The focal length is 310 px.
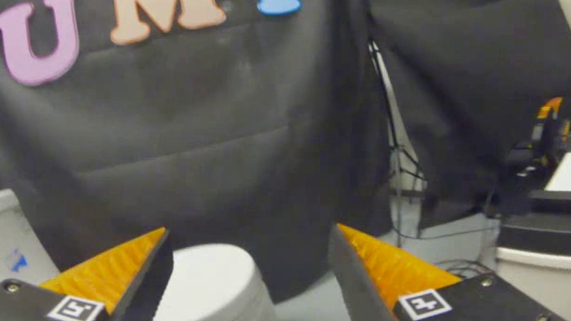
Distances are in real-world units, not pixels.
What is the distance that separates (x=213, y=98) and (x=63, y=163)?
1.636 feet

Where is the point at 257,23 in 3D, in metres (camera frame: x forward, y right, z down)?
(0.894, -0.082, -0.505)

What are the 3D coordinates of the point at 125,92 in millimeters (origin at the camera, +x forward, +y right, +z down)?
(758, -451, -209)

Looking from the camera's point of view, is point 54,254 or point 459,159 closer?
point 54,254

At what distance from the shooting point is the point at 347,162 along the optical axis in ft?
3.44

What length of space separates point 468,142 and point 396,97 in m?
0.35

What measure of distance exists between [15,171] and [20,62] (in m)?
0.38

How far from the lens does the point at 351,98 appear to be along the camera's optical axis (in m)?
1.04

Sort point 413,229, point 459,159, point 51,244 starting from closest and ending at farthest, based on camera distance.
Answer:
point 51,244, point 459,159, point 413,229

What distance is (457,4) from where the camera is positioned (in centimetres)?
81.4

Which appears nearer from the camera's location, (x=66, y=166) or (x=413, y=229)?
(x=66, y=166)

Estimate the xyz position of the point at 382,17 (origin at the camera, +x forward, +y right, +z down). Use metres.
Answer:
(1.010, 0.388, -0.609)

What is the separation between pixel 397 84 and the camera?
108.3cm

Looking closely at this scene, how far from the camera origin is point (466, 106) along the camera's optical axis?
93.0cm

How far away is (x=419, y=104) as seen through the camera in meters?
1.06

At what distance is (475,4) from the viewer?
0.77m

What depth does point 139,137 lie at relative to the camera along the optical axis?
2.565 feet

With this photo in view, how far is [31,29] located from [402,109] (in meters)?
1.35

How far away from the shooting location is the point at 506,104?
0.82m

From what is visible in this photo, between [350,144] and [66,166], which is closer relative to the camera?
[66,166]

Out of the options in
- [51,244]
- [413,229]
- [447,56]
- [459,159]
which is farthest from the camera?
[413,229]

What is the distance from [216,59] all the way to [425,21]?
2.469ft

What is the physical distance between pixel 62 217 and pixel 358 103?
3.497 feet
